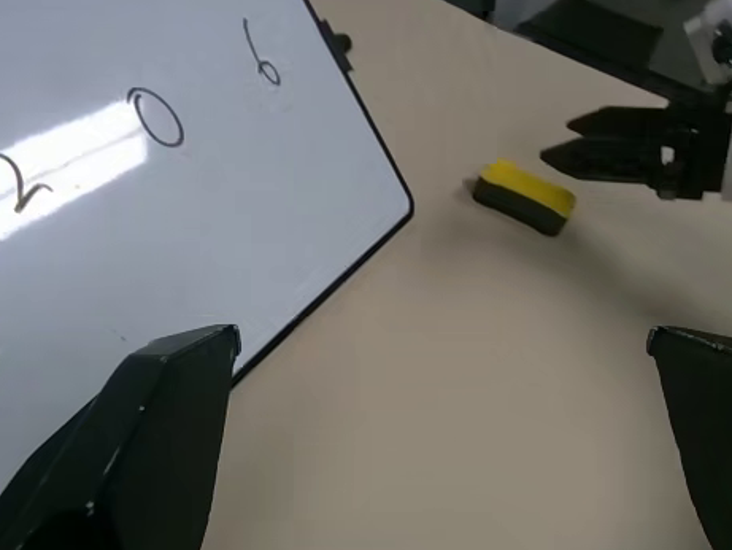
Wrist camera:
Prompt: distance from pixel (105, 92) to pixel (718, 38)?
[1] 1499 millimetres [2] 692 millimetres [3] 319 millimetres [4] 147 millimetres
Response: 3

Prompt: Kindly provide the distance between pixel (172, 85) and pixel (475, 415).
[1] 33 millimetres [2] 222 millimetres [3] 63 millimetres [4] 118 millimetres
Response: 2

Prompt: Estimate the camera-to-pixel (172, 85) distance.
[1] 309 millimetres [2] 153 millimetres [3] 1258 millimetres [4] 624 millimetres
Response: 1

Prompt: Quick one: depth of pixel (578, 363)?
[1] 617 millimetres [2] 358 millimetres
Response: 2

